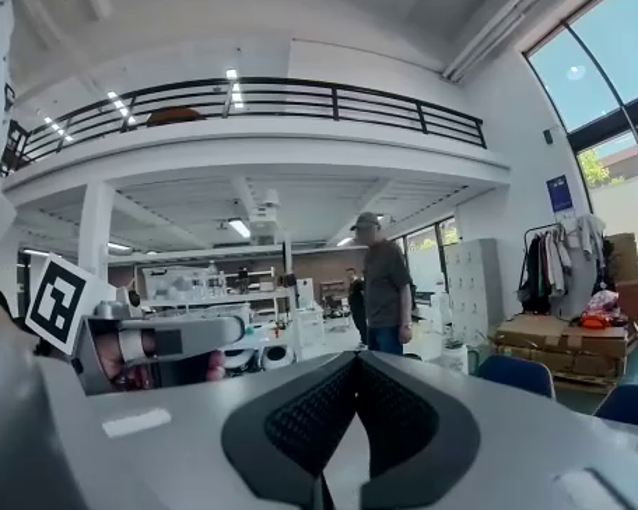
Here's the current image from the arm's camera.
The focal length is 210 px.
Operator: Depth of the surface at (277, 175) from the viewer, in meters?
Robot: around 2.692 m
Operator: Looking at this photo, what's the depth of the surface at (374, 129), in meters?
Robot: around 1.987 m
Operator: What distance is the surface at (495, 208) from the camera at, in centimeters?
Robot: around 263.1 cm
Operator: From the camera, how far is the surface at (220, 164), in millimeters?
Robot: around 1807 mm
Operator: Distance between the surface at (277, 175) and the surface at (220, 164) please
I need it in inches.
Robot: around 38.5 in
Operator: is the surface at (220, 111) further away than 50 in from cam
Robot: yes
